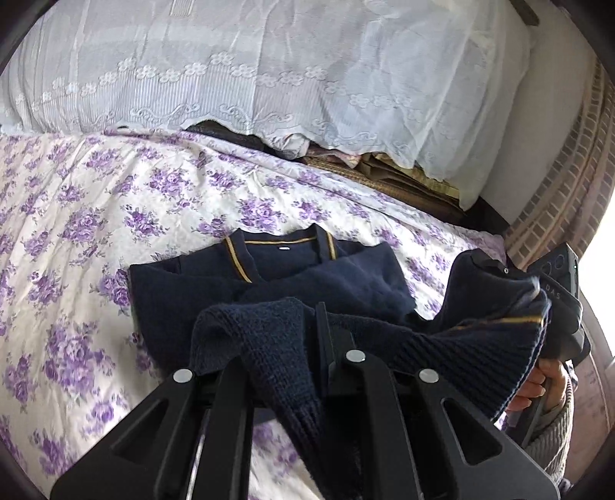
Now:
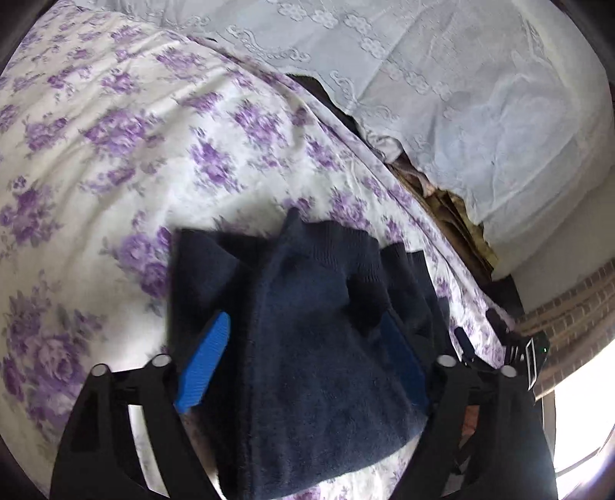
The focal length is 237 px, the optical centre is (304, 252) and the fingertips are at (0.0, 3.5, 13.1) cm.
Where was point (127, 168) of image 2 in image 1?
[92, 245]
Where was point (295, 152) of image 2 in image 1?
[201, 188]
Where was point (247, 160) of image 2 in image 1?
[166, 211]
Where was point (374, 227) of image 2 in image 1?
[287, 214]
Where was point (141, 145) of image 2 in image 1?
[96, 230]
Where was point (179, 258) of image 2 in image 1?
[132, 281]
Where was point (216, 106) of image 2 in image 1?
[134, 184]
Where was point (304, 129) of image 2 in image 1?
[205, 168]
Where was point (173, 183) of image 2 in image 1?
[119, 243]
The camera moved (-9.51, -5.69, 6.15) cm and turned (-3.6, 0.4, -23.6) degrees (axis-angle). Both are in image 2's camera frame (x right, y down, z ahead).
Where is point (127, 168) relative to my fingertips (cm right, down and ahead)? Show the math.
Same point in image 1: (92, 245)
Lens distortion: too large to triangulate
Depth by eye ≈ 11.8 cm
Right of the camera ≈ -11.8 cm
Down from the camera ≈ -5.6 cm
Offset = (right, down, depth) − fingertips = (-11.8, -5.6, 11.8) − (0.0, 3.5, 13.1) = (-11.8, -9.1, -1.3) cm
Between the fingers? no
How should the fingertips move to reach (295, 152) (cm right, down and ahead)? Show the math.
Same point in image 1: (201, 188)
Lens distortion: too large to triangulate
Depth by eye ≈ 26.5 cm
Right of the camera ≈ -1.0 cm
Down from the camera ≈ -11.9 cm
Offset = (right, down, depth) − fingertips = (-1.0, -11.9, 26.5) − (0.0, 3.5, 13.1) = (-1.0, -15.4, 13.4) cm
Between the fingers? no
